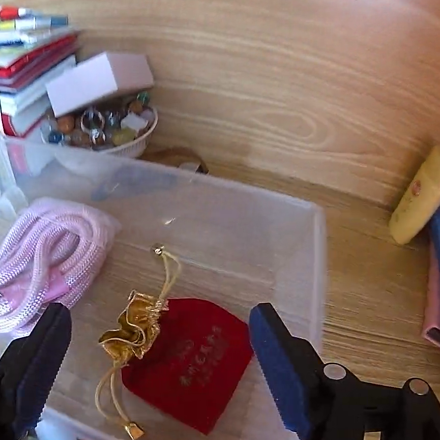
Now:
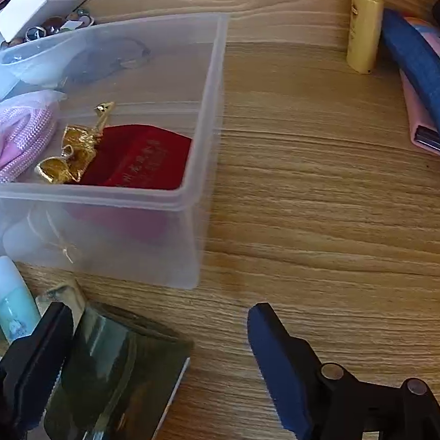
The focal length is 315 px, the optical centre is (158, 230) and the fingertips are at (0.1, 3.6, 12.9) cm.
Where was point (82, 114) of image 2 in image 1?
[135, 244]
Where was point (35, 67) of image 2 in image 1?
[86, 164]
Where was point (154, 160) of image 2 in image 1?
[217, 353]
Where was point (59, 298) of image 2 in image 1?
out of view
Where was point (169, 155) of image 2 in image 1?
[230, 349]
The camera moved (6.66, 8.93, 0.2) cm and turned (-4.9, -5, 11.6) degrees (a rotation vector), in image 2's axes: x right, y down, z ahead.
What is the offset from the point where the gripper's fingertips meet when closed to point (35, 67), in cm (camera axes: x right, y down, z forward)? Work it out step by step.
In image 1: (86, 164)
Lens distortion: too large to triangulate
Estimated depth ≈ 22.7 cm
Right of the camera ≈ -10.4 cm
Down from the camera ≈ -13.8 cm
From the fingertips = (right, down, depth) - fingertips = (-10.4, -13.8, 22.7) - (0.1, 3.6, 12.9) = (-10.5, -17.4, 9.8) cm
If I closed now, would that point be between the fingertips? no
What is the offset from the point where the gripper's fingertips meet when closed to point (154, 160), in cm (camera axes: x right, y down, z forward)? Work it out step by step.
In image 1: (217, 353)
Lens distortion: large, but it mostly cancels out here
Without the rotation = (217, 353) rotated by (4.9, 5, -11.6) degrees = (265, 309)
Shift in y = 309 - 160 = 149 px
Pixels from centre = 309 - 230 = 79 px
Depth = (focal length * move down - pixels from centre * move ahead) / shift = (315 * 8.93 - 79 * 0.2) / 149 = (2812.95 - 15.8) / 149 = 2797.15 / 149 = 18.8 cm
Right of the camera = (x - centre x) * depth / focal length = (154 - 158) * 18.8 / 315 = -0.2 cm
Down from the camera = (y - centre y) * depth / focal length = (160 - 230) * 18.8 / 315 = -4.2 cm
From the fingertips = (right, down, depth) - fingertips = (-0.2, -4.2, 18.8) - (0.1, 3.6, 12.9) = (-0.3, -7.8, 5.9) cm
If I closed now, would that point be between the fingertips? no
